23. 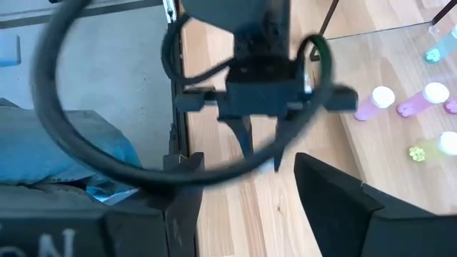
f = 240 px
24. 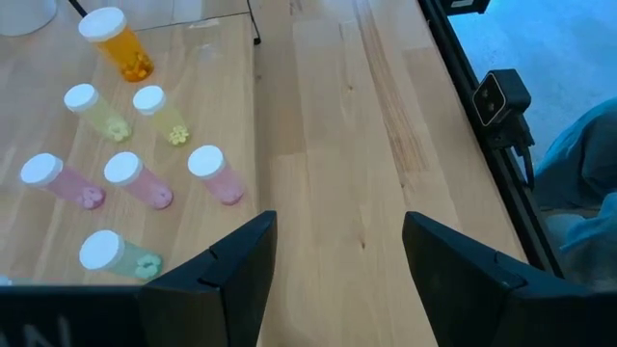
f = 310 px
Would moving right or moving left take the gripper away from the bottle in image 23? left
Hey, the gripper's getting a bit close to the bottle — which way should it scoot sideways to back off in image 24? right
